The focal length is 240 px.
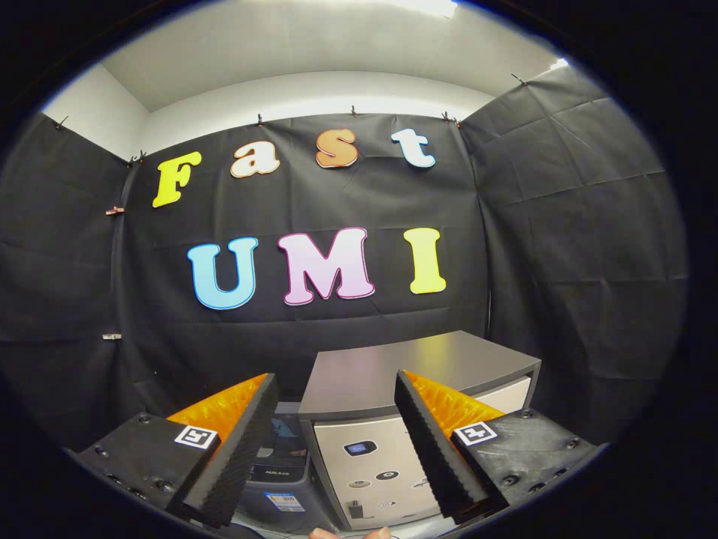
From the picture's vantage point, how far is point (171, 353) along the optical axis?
0.814m

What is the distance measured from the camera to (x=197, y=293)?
86.7 centimetres

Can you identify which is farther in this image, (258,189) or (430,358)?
(258,189)

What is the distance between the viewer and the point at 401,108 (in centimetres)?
110.7

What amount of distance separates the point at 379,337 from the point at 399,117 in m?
1.259

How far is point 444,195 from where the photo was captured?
1.027 metres

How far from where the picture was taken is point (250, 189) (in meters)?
0.946

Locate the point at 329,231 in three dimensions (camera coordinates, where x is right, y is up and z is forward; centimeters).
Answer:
(-11.6, 17.4, 96.3)

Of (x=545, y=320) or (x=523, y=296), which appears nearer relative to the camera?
(x=545, y=320)

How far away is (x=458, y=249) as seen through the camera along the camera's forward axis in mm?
1002

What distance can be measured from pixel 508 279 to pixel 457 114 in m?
1.183

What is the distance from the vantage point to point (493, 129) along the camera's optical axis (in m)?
0.834

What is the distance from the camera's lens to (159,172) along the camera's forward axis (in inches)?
35.27

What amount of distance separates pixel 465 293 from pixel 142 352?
5.180 ft

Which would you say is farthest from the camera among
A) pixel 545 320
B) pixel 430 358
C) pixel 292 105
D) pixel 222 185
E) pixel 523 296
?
pixel 292 105

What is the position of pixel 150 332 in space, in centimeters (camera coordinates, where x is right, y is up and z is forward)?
(-97.4, -33.3, 80.7)

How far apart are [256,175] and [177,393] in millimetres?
1254
